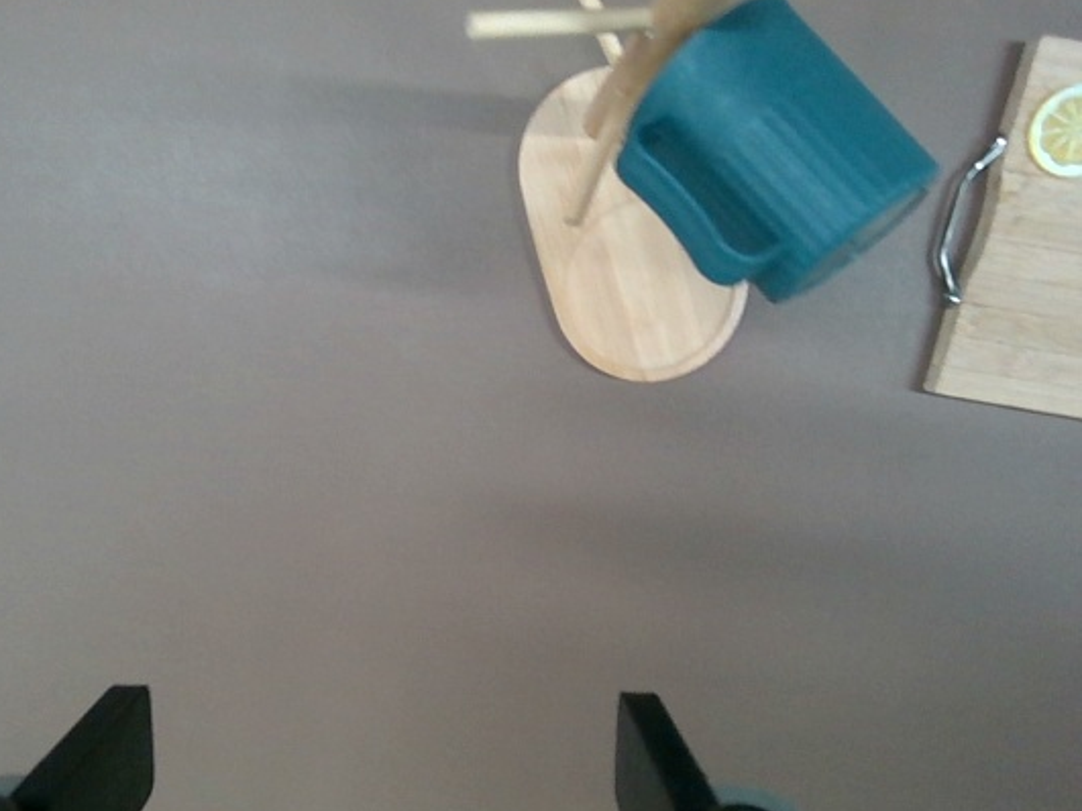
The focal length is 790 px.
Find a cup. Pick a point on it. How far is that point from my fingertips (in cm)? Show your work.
Where the fingertips would meet: pixel (386, 737), depth ≈ 16.4 cm
Cup: pixel (767, 155), depth ≈ 28.2 cm
Ahead = object depth - fingertip depth = 28.2 - 16.4 = 11.8 cm
Right of the fingertips ≈ 12.9 cm
Down from the fingertips ≈ -16.4 cm
Straight-line distance = √(ahead² + right² + down²) = √(11.8² + 12.9² + (-16.4)²) = 24.0 cm
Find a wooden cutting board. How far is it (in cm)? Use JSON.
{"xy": [1007, 349], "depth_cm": 54.8}
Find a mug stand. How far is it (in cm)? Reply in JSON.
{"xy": [636, 308], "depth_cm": 56.2}
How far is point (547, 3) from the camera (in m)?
0.54
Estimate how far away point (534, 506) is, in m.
0.60
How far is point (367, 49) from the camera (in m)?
0.55
